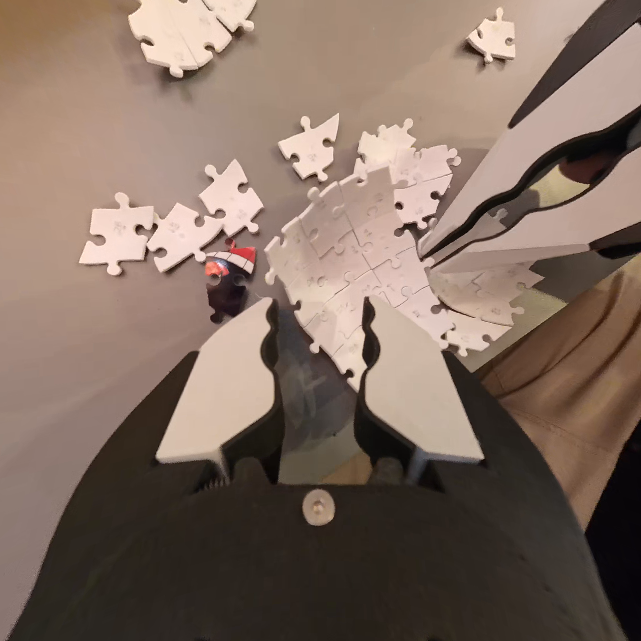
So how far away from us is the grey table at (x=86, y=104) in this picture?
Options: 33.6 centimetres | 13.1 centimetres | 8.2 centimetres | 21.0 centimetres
13.1 centimetres
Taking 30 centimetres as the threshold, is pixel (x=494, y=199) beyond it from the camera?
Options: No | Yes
No
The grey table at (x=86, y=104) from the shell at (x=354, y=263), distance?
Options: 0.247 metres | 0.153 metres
0.153 metres
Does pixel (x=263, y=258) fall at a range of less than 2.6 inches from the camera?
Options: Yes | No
No
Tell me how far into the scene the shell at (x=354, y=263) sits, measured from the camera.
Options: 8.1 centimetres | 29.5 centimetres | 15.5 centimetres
15.5 centimetres
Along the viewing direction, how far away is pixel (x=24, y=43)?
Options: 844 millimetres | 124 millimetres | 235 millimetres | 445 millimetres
124 millimetres
